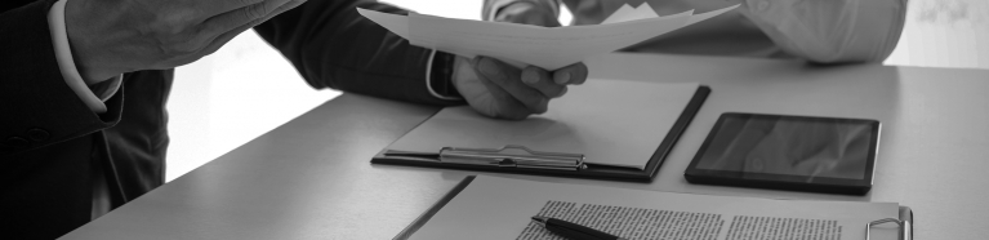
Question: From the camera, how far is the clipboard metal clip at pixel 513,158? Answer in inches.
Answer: 43.0

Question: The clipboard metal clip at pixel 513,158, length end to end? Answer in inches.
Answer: 4.5

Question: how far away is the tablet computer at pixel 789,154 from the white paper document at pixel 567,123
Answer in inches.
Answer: 8.9

